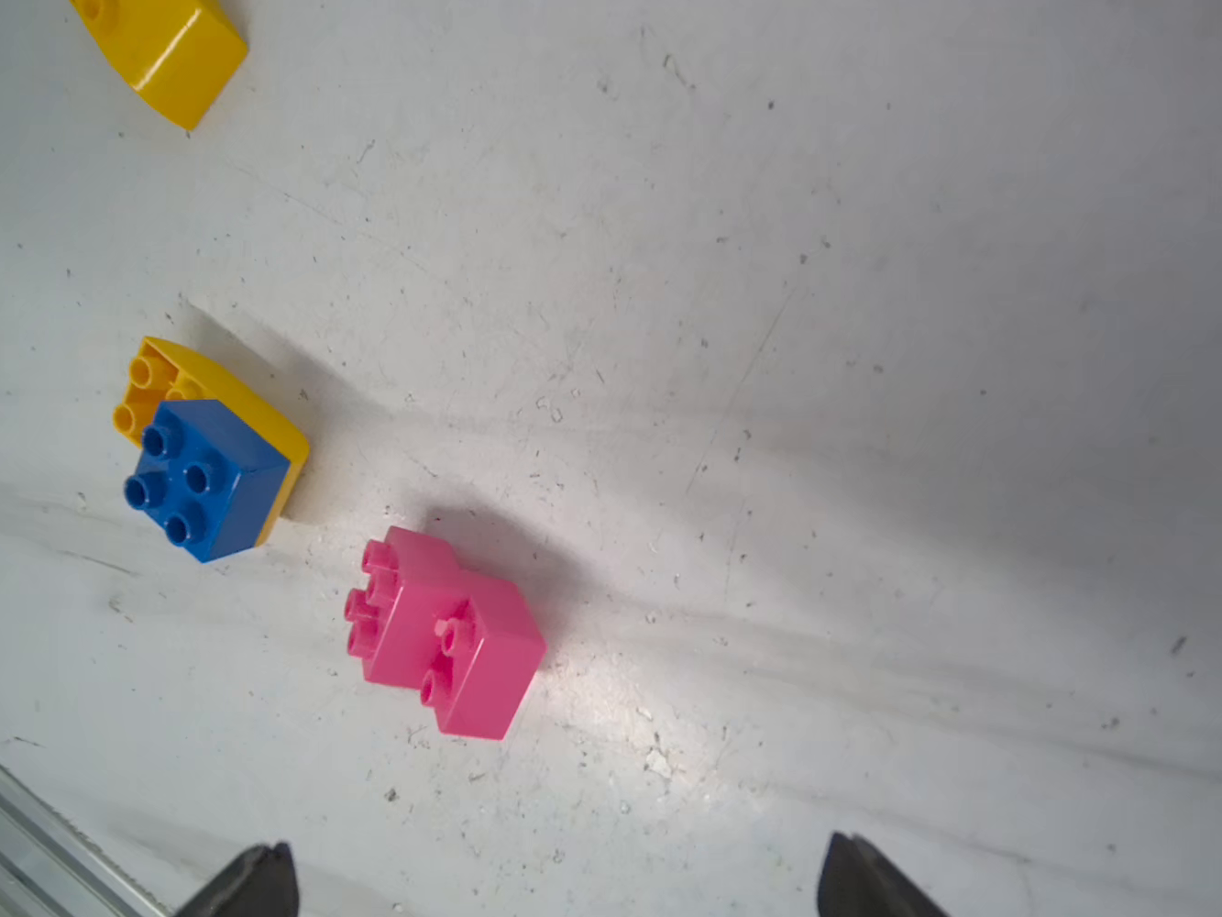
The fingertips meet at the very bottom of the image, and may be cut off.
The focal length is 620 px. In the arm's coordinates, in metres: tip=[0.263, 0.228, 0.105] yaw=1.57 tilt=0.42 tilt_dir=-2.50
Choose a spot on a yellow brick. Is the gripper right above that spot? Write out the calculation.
Yellow brick: at (143, 379)
Spot straight below the gripper: (636, 667)
Error right in the image ≈ -0.153 m
Error up in the image ≈ 0.080 m
Image right, in the arm's axes = (cos(yaw), sin(yaw)) = (cos(1.57), sin(1.57)) = (0.001, 1.000)
Image up, in the arm's axes = (-sin(yaw), cos(yaw)) = (-1.000, 0.001)
Move = error right × image right + error up × image up = -0.153 × (0.001, 1.000) + 0.080 × (-1.000, 0.001) = (-0.080, -0.153) m
Goal = tip + move = (0.263, 0.228) + (-0.080, -0.153) = (0.183, 0.075) m
Distance to move = √((-0.080)² + (-0.153)²) = 0.173 m
Lined up (within 0.02 m)? 0.173 ≥ 0.02, so no
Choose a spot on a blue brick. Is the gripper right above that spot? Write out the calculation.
Blue brick: at (203, 475)
Spot straight below the gripper: (636, 667)
Error right in the image ≈ -0.115 m
Error up in the image ≈ 0.054 m
Image right, in the arm's axes = (cos(yaw), sin(yaw)) = (cos(1.57), sin(1.57)) = (0.001, 1.000)
Image up, in the arm's axes = (-sin(yaw), cos(yaw)) = (-1.000, 0.001)
Move = error right × image right + error up × image up = -0.115 × (0.001, 1.000) + 0.054 × (-1.000, 0.001) = (-0.054, -0.115) m
Goal = tip + move = (0.263, 0.228) + (-0.054, -0.115) = (0.209, 0.113) m
Distance to move = √((-0.054)² + (-0.115)²) = 0.127 m
Lined up (within 0.02 m)? 0.127 ≥ 0.02, so no
